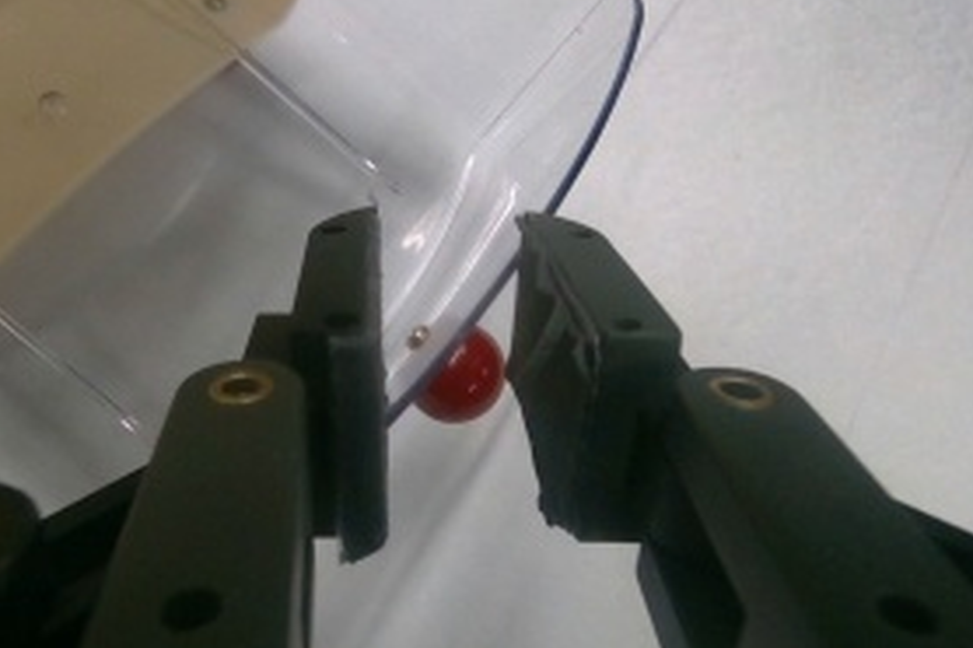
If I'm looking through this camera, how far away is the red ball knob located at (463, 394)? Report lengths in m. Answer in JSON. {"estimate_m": 0.160}
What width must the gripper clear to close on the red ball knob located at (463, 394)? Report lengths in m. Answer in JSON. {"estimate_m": 0.013}
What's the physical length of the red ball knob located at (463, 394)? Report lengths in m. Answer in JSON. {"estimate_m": 0.020}
